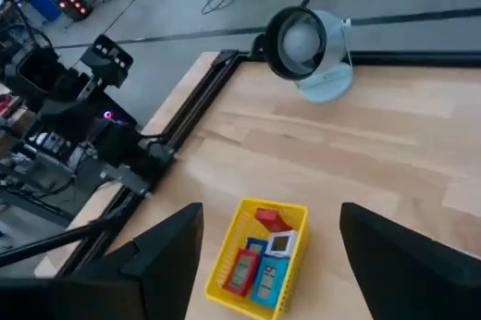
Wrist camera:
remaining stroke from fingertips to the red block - 275 millimeters
